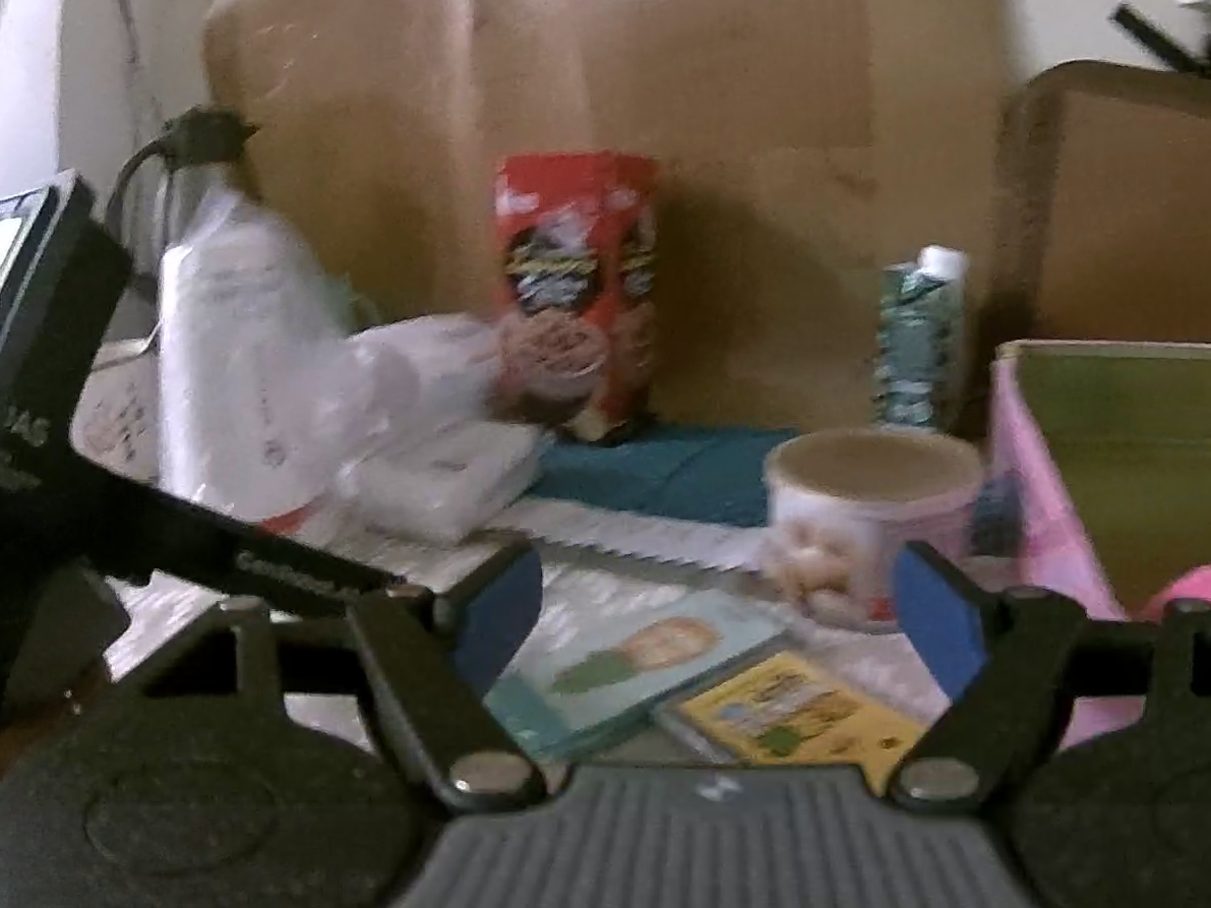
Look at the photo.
In reality, the red snack pouch at (572, 216) is 10 centimetres wide.
The distance from the camera to the red snack pouch at (572, 216) is 47 centimetres.
Tip to tip, the red snack pouch at (572, 216) measures about 18 centimetres.
